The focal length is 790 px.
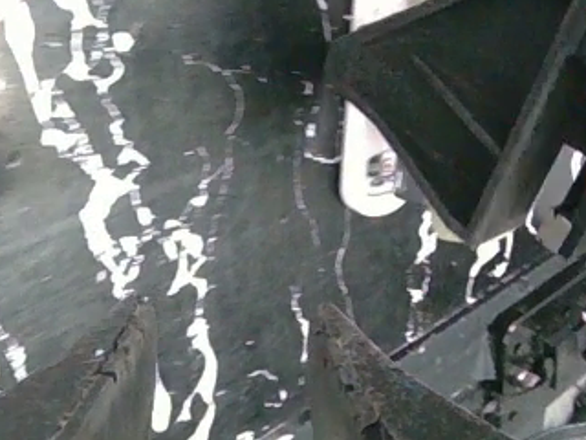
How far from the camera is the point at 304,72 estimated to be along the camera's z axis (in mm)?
238

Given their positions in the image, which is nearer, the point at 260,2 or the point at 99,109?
the point at 99,109

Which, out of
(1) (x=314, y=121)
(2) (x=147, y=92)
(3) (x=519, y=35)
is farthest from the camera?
(1) (x=314, y=121)

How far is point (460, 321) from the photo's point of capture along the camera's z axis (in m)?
0.34

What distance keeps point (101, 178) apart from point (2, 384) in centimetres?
5.8

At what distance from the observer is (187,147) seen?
0.22 meters

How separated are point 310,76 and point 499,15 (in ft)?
0.23

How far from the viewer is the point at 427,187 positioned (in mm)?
204

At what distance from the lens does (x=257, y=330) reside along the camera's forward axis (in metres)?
0.26

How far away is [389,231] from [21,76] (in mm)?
152

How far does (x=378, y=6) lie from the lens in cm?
24.9

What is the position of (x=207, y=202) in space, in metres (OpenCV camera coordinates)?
(-0.025, -0.005, 0.227)

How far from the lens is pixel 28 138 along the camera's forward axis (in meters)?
0.18

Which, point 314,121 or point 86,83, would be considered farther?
point 314,121

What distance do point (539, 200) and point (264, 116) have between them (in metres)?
0.08

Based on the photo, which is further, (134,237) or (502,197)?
(134,237)

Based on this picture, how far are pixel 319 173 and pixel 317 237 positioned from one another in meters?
0.02

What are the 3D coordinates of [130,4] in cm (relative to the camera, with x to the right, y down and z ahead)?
(-4.0, -5.3, 19.2)

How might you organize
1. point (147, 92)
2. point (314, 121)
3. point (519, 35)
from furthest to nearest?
point (314, 121)
point (147, 92)
point (519, 35)

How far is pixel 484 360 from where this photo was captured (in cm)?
36.9

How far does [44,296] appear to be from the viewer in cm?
19.9

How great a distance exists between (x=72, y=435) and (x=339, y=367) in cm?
3.9

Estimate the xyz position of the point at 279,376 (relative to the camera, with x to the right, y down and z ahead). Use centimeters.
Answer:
(-0.5, 5.4, 27.2)
